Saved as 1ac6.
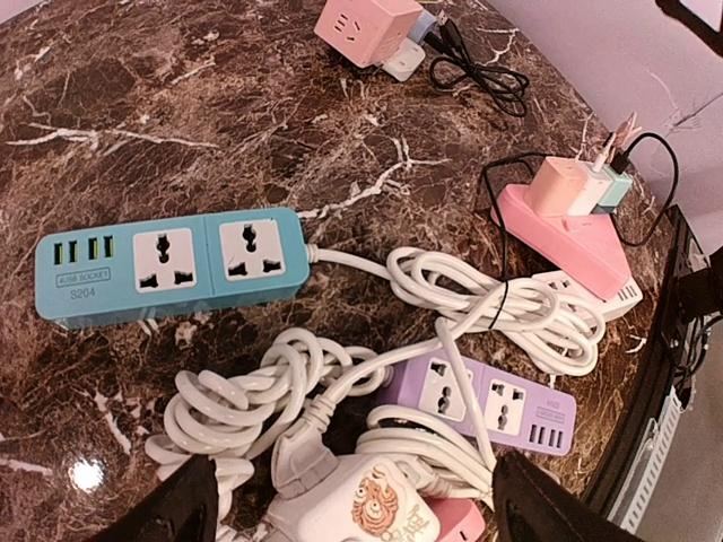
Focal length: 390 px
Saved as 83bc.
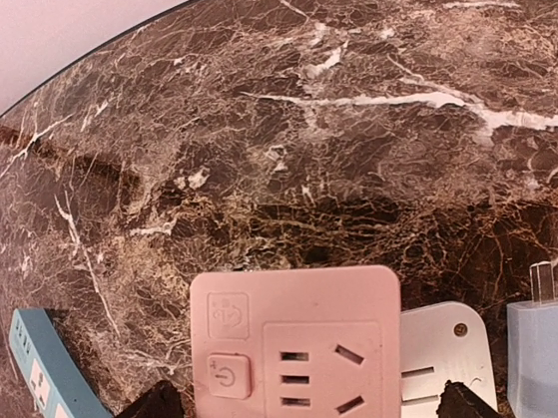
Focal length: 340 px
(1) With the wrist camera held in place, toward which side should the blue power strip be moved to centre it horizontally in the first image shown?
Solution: Right.
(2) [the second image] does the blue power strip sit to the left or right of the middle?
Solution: Left.
